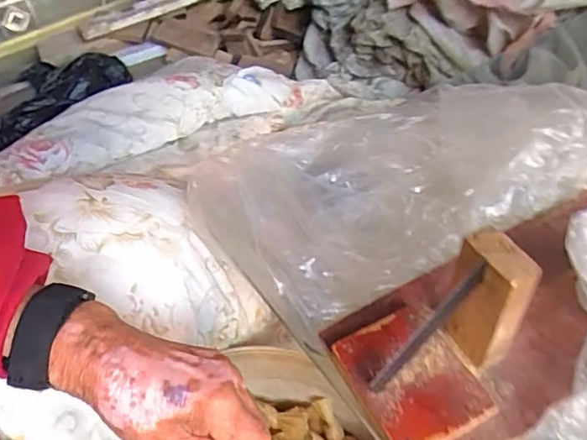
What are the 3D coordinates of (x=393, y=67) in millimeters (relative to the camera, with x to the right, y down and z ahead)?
(238, -362, 1285)

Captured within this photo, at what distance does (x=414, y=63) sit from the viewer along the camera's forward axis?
4.101 ft

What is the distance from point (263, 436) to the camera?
32.2cm

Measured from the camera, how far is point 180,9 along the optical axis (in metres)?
1.328

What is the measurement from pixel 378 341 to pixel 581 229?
0.138 meters

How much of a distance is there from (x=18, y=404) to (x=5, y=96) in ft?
3.495

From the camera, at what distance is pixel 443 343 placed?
338 millimetres

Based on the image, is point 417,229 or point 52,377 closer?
point 52,377

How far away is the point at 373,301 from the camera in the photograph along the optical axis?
1.229 ft

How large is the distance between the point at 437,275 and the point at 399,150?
0.120m

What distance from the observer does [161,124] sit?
36.25 inches

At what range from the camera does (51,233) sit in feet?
1.332

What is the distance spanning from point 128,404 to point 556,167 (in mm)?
358

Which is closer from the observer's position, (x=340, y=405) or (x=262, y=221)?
(x=262, y=221)

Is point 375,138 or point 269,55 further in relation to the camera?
point 269,55

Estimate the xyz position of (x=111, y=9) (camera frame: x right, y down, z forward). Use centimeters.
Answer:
(-45.7, -52.8, 135.9)

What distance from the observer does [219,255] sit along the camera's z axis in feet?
1.595

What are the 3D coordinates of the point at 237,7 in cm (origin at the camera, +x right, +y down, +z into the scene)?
(-14.9, -56.5, 143.6)

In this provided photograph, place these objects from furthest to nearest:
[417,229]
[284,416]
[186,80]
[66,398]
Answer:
[186,80], [284,416], [417,229], [66,398]

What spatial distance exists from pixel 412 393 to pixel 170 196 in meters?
0.278

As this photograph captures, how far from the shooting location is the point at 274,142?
0.480 metres

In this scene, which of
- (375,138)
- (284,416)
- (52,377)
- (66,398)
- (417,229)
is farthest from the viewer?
(284,416)

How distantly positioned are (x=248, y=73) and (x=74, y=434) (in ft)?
2.667
